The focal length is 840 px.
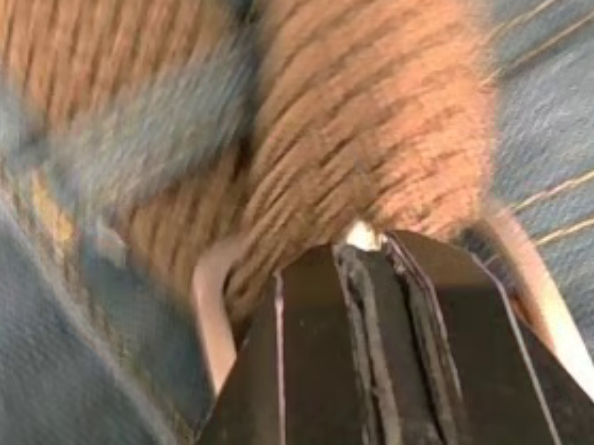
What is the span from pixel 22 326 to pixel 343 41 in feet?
0.198

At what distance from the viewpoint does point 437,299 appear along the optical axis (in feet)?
0.236

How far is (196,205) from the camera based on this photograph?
0.117 metres

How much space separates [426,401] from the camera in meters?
0.065

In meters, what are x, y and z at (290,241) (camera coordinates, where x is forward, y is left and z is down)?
(0.096, 0.001, 0.002)

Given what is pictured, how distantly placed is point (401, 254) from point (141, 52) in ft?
0.210

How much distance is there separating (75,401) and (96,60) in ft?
0.164

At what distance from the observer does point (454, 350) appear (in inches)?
2.63

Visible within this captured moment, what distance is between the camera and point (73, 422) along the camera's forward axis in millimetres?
113

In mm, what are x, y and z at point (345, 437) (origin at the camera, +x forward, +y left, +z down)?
(61, -4, 16)

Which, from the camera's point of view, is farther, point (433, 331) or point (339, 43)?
point (339, 43)

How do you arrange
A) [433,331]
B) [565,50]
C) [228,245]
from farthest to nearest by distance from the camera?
[565,50]
[228,245]
[433,331]

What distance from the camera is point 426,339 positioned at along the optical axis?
0.069 m

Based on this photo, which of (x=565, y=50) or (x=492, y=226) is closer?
(x=492, y=226)

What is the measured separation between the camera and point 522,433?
6.2 cm

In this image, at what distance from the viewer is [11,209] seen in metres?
0.122

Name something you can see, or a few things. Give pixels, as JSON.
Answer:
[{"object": "buckle", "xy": [541, 331]}]

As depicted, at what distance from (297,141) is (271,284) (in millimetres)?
29
